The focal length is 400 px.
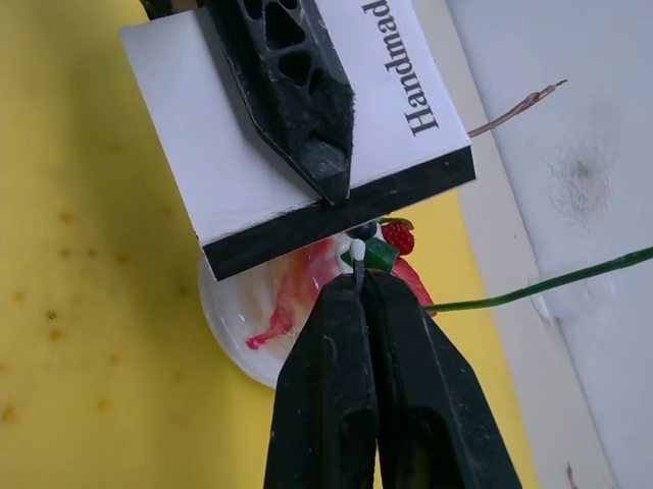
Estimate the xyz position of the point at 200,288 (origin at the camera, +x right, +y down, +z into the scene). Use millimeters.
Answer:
(-63, 23, 201)

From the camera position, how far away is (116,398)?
165 mm

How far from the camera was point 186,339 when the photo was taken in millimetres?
194

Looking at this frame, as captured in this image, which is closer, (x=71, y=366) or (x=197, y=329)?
(x=71, y=366)

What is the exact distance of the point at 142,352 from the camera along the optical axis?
17.7cm

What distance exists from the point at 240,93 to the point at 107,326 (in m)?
0.121

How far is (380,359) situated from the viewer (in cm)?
7.0

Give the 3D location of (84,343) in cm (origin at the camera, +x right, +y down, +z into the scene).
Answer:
(-10.0, 4.2, 16.3)

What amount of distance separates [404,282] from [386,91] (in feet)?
0.190

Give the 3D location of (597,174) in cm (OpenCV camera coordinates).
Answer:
(42.2, -10.5, 62.0)

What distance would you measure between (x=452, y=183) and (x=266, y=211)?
5.5cm

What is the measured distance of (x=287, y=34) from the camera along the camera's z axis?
107 millimetres

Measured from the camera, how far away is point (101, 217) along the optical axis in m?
0.185

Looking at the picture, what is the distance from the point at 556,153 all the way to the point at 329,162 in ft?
2.247

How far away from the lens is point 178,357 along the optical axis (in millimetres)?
188

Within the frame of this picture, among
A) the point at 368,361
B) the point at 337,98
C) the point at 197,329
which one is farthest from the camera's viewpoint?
the point at 197,329

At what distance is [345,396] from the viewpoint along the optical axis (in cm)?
6.0

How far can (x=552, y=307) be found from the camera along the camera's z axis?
57.4 cm

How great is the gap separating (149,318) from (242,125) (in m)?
0.117

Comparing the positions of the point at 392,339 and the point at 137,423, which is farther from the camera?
the point at 137,423

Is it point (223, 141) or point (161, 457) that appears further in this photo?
point (161, 457)

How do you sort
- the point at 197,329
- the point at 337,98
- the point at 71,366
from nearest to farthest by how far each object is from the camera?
the point at 337,98
the point at 71,366
the point at 197,329

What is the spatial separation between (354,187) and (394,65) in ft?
0.128
